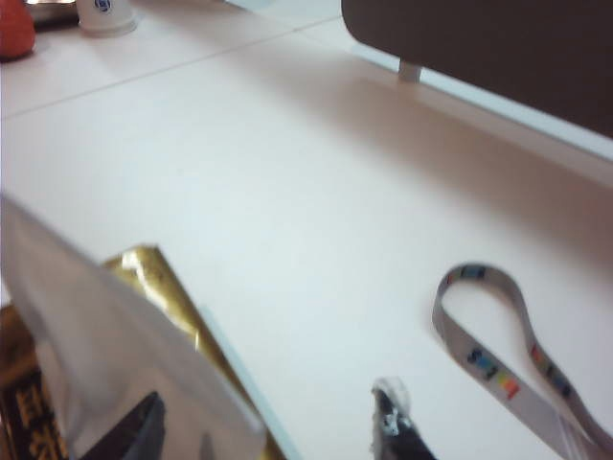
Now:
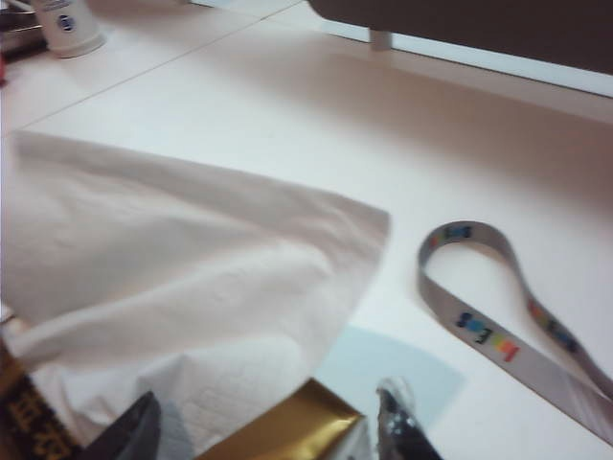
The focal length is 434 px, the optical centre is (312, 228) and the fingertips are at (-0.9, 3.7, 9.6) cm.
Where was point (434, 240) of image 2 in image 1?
[451, 277]
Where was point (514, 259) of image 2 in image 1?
[522, 304]
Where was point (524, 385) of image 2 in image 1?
[521, 422]
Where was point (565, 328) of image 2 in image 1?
[563, 375]
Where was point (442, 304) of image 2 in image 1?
[454, 338]
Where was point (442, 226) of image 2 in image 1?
[461, 265]
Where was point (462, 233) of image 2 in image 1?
[476, 274]
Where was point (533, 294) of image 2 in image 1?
[535, 340]
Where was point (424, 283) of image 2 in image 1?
[441, 316]
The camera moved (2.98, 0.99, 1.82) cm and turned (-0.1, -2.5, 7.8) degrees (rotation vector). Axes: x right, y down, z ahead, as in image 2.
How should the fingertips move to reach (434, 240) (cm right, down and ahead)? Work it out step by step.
In image 1: (451, 277)
Lens distortion: small
Without the rotation = (451, 277) rotated by (0.1, 2.5, -7.8) degrees = (478, 256)
Parallax in x = 478 − 434 = 44 px
Pixels from centre = 478 − 312 = 166 px
Depth = (focal length × move right − pixels from centre × move ahead) ÷ parallax = (434 × 2.98 − 166 × 1.82) ÷ 44 = (1293.32 − 302.12) ÷ 44 = 991.2 ÷ 44 = 22.5 cm
Right of the camera = (x − centre x) × depth ÷ focal length = (434 − 312) × 22.5 ÷ 434 = 6.3 cm
Down from the camera = (y − centre y) × depth ÷ focal length = (240 − 228) × 22.5 ÷ 434 = 0.6 cm
Offset = (right, down, depth) − fingertips = (6.3, 0.6, 22.5) − (-0.9, 3.7, 9.6) = (7.2, -3.1, 12.9) cm
Would closing now pinch that exact spot? no
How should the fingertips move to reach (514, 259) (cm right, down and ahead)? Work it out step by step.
In image 1: (522, 304)
Lens distortion: small
Without the rotation = (522, 304) rotated by (0.1, 2.5, -7.8) degrees = (554, 274)
Parallax in x = 554 − 514 = 40 px
Pixels from centre = 554 − 312 = 242 px
Depth = (focal length × move right − pixels from centre × move ahead) ÷ parallax = (434 × 2.98 − 242 × 1.82) ÷ 40 = (1293.32 − 440.44) ÷ 40 = 852.88 ÷ 40 = 21.3 cm
Right of the camera = (x − centre x) × depth ÷ focal length = (514 − 312) × 21.3 ÷ 434 = 9.9 cm
Down from the camera = (y − centre y) × depth ÷ focal length = (259 − 228) × 21.3 ÷ 434 = 1.5 cm
Offset = (right, down, depth) − fingertips = (9.9, 1.5, 21.3) − (-0.9, 3.7, 9.6) = (10.8, -2.2, 11.7) cm
Would closing now pinch that exact spot? no
